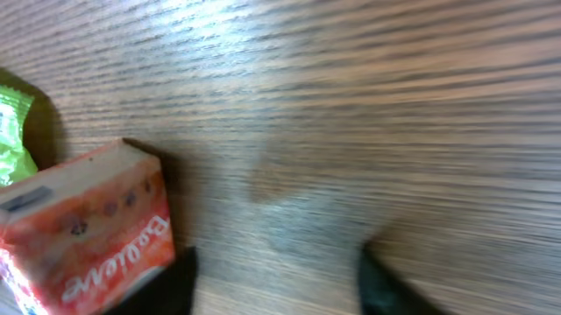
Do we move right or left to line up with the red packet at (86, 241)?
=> left
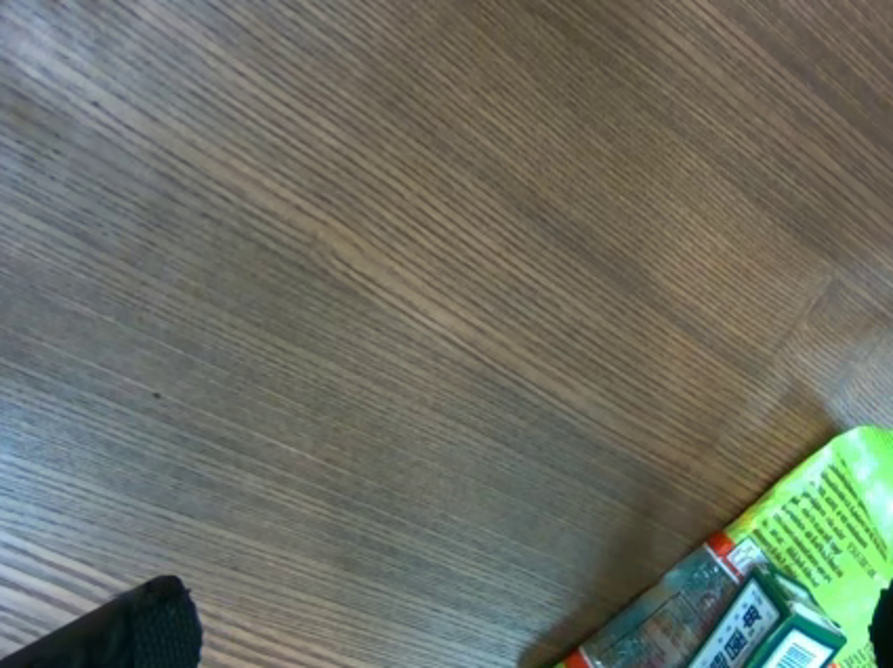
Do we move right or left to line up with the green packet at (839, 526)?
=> right
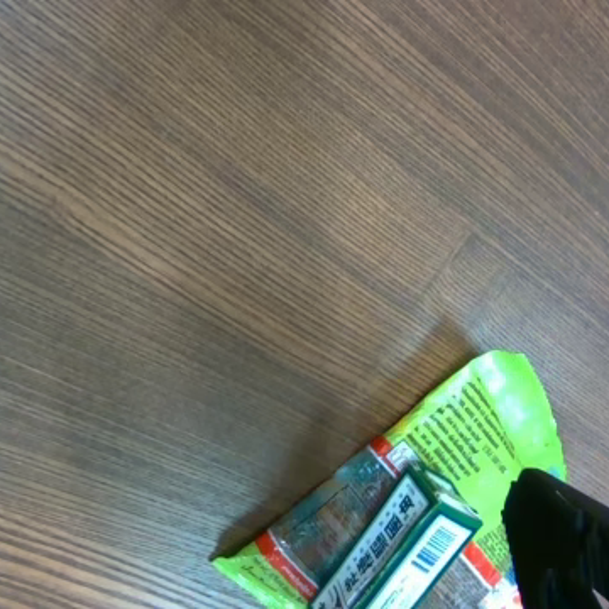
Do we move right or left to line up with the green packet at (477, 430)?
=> right
